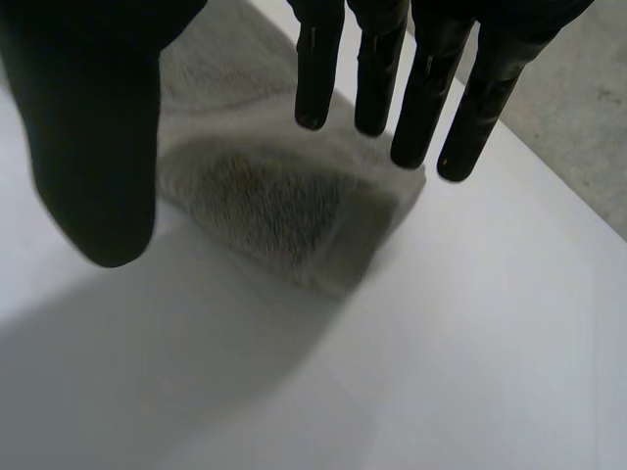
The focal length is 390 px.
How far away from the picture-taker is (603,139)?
0.513m

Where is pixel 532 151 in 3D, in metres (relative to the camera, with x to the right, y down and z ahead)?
(0.327, -0.119, 0.564)

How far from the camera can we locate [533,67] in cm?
52.3

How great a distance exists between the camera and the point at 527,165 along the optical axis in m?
0.514

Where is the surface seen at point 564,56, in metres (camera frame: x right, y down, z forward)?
(0.334, -0.231, 0.501)

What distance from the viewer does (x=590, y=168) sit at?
1.755 ft

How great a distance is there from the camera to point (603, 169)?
0.526m

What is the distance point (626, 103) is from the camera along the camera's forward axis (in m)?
0.487

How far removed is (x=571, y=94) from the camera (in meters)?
0.513

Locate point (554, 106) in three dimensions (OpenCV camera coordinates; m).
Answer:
(0.338, -0.174, 0.528)

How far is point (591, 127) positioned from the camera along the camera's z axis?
516 millimetres

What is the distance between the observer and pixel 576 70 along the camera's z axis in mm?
500
